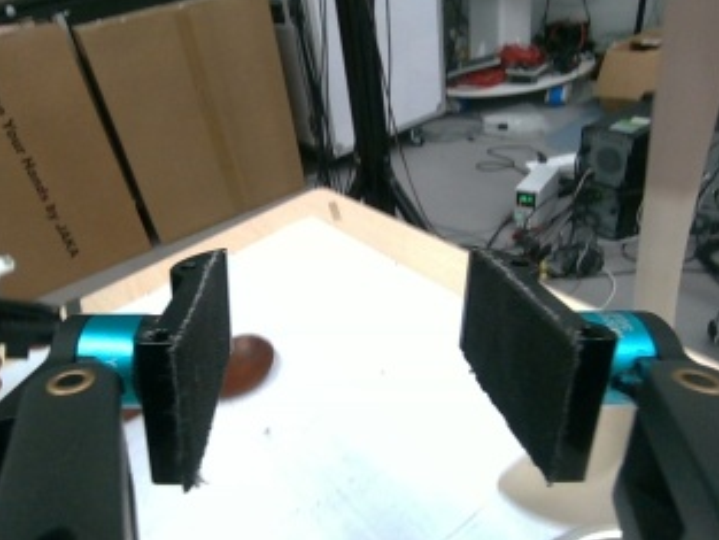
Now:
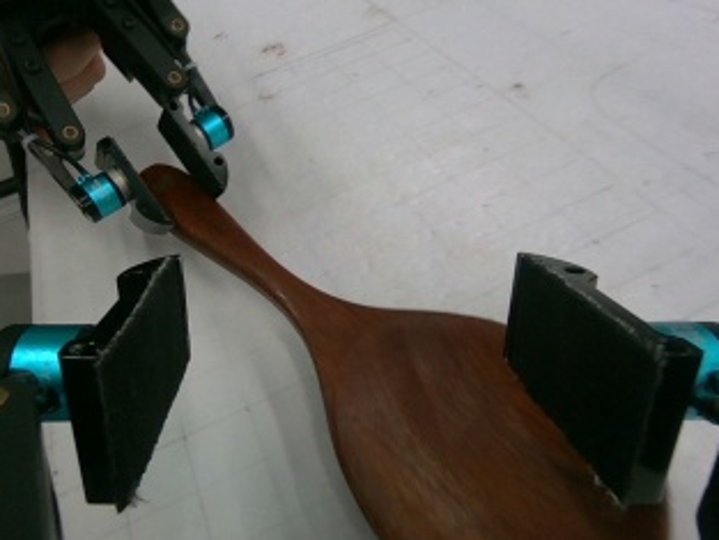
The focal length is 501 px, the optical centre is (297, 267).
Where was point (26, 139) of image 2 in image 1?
moved
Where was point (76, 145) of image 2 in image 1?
moved
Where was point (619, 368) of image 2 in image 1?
on the gripper
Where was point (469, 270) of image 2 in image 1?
out of view
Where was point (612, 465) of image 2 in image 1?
on the gripper
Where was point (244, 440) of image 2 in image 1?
out of view
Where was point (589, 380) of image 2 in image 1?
on the gripper
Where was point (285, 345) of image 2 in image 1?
out of view
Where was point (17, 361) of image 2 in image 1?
on the gripper
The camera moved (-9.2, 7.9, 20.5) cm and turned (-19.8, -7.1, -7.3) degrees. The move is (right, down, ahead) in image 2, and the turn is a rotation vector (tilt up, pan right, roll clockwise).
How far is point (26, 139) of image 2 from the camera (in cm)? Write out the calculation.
Same point in image 1: it moved, so can't triangulate
Estimated depth ≈ 18.0 cm
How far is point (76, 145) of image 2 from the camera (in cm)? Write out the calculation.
Same point in image 1: it moved, so can't triangulate
Estimated depth ≈ 17.9 cm
